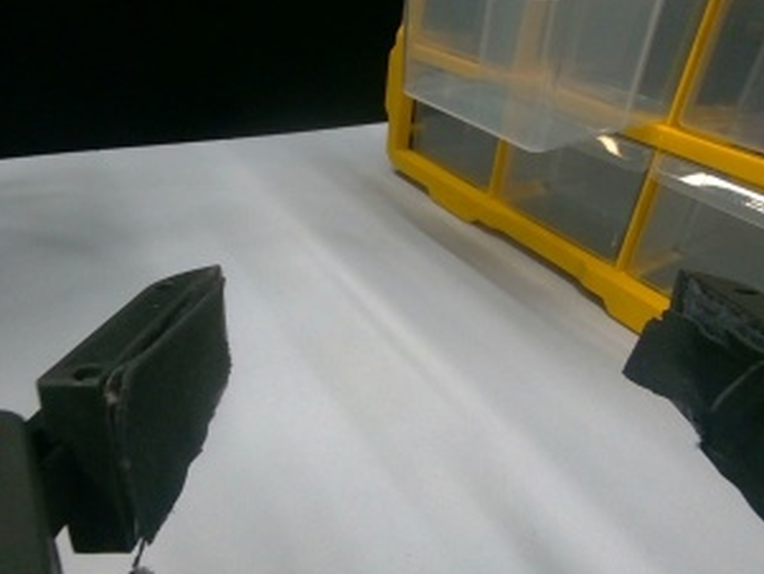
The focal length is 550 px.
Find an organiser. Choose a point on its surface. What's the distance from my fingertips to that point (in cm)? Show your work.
Where the fingertips would meet: pixel (430, 300), depth ≈ 11.2 cm
Organiser: pixel (546, 46), depth ≈ 24.1 cm
Ahead = object depth − fingertip depth = 24.1 − 11.2 = 12.9 cm
Right of the fingertips ≈ 6.1 cm
Down from the fingertips ≈ -10.4 cm
Total distance = √(ahead² + right² + down²) = √(12.9² + 6.1² + (-10.4)²) = 17.7 cm
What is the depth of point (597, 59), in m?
0.259
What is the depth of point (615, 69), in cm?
26.8
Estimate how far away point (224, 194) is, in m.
0.463
